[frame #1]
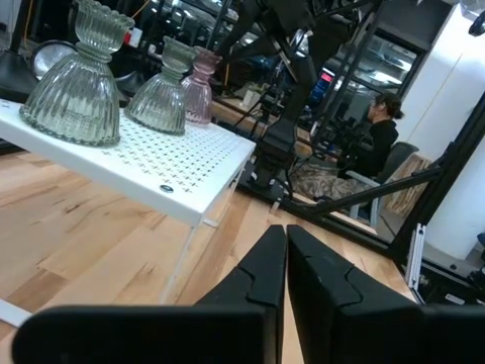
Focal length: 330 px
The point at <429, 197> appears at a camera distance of 0.69 meters.
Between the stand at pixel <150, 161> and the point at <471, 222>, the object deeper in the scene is the point at <471, 222>.
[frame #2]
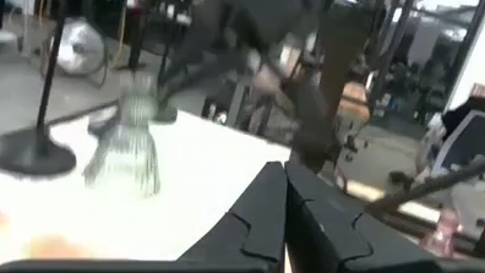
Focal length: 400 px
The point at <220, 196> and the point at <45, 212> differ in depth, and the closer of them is the point at <45, 212>.
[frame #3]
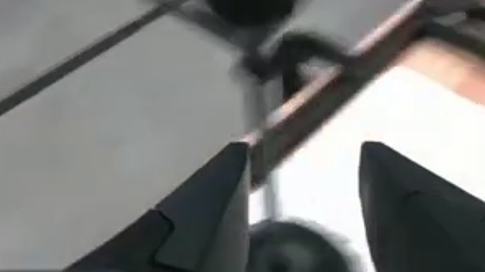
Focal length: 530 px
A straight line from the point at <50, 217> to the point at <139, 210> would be 0.26 meters long.
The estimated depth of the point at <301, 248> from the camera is 0.24 meters.
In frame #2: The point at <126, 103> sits 0.32 meters from the camera.
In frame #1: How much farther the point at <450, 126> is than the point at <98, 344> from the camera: 3.28 meters.
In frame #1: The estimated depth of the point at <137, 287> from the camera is 0.36 meters.
